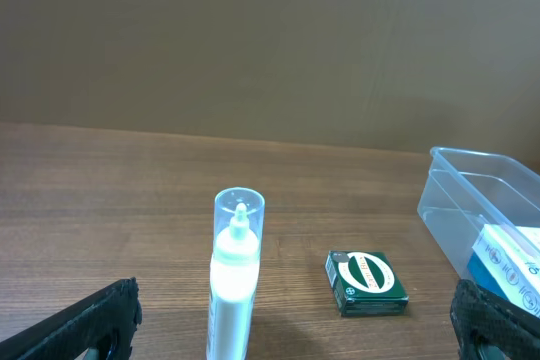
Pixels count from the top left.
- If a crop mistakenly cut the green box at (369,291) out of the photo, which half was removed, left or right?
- right
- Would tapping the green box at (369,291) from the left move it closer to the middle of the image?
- no
